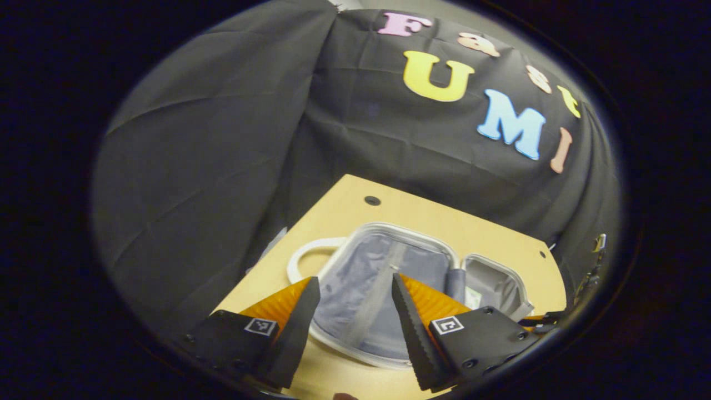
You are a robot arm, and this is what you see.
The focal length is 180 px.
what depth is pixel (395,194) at Approx. 0.759 meters
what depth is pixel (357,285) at Approx. 0.303 meters
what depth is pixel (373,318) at Approx. 0.244 meters
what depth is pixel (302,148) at Approx. 1.097 meters
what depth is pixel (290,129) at Approx. 0.986 meters
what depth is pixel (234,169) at Approx. 0.712 meters
